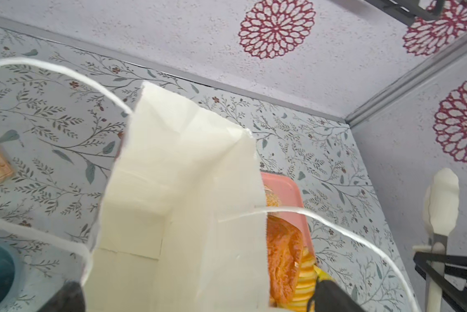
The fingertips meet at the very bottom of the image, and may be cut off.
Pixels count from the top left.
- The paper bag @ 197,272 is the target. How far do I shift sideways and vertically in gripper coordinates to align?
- Left: 0.3 centimeters, down: 13.7 centimeters.
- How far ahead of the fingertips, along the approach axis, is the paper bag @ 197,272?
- Approx. 12.1 centimeters.
